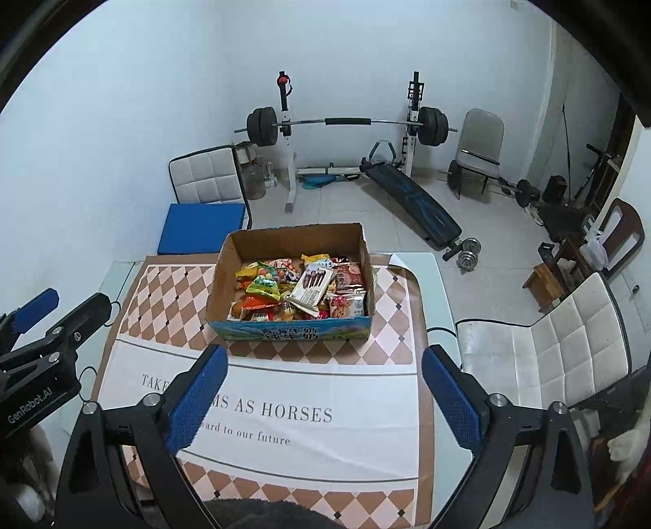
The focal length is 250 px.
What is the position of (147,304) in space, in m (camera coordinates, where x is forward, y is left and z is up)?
(0.664, 0.572, -0.087)

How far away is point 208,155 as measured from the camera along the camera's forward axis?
1110 millimetres

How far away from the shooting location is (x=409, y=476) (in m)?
0.365

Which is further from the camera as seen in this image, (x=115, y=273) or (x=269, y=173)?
(x=269, y=173)

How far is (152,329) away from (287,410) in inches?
18.37

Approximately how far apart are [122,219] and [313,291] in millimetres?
1011

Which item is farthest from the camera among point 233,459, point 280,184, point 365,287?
point 280,184

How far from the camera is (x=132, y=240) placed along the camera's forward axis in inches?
37.63

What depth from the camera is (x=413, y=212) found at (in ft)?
5.936

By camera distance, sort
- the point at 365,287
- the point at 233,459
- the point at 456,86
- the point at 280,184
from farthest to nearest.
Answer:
the point at 280,184 > the point at 456,86 > the point at 365,287 > the point at 233,459

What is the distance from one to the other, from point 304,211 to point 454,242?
4.136 ft

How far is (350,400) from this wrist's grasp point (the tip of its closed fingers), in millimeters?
422

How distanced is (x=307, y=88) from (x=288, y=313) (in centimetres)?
215.2

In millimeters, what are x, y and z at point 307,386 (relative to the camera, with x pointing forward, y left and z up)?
(510, 37, -235)

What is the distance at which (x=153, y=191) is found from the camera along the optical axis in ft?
3.491

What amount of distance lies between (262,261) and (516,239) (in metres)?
2.228

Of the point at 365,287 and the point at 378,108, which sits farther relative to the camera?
the point at 378,108

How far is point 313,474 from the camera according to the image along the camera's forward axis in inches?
15.21

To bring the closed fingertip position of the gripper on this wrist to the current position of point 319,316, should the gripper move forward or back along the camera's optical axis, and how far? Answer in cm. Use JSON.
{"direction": "forward", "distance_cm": 43.3}

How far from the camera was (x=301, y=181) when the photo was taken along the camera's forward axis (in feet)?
7.879

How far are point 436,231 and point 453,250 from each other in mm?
196

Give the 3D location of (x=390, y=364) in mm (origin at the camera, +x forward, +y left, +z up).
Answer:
(528, -147, -195)

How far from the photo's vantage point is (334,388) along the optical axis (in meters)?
0.503

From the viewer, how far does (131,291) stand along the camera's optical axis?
0.699 meters

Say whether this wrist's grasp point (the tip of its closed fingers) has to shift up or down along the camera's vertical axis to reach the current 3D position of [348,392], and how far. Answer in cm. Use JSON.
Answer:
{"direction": "down", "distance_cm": 20.8}

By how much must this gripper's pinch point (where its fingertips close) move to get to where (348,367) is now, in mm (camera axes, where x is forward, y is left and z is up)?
(401, -51, -162)
